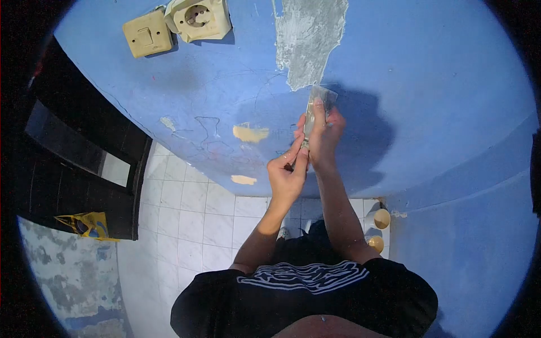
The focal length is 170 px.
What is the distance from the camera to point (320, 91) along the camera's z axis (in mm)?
299

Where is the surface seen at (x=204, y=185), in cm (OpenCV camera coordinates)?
(-78.5, 13.5, 170.3)

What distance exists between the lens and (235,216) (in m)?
1.563

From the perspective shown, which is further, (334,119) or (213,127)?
(213,127)

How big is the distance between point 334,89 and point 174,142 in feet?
1.780

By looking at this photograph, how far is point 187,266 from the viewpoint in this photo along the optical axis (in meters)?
1.357

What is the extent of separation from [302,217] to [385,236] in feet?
3.028

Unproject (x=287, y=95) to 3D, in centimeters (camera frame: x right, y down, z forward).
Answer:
(1.7, -16.0, 33.2)

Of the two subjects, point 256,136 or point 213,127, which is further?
point 256,136

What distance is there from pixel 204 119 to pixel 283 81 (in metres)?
0.240

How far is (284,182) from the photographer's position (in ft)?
1.034

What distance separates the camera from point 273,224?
1.158ft

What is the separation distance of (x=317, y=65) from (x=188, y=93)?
0.270 m

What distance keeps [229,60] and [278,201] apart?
0.275 metres

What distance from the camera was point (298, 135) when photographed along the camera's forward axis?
328mm

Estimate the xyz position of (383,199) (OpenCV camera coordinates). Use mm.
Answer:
(1046, 265, 1494)

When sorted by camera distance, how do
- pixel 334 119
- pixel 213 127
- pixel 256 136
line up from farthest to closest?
pixel 256 136 → pixel 213 127 → pixel 334 119

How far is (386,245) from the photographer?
1.444 metres

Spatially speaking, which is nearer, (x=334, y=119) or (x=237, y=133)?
(x=334, y=119)

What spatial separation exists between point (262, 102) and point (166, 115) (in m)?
0.268

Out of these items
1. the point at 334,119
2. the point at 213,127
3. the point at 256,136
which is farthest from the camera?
the point at 256,136

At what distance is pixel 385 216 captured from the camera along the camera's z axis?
4.296 feet

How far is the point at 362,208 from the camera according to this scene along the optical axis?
1.548m
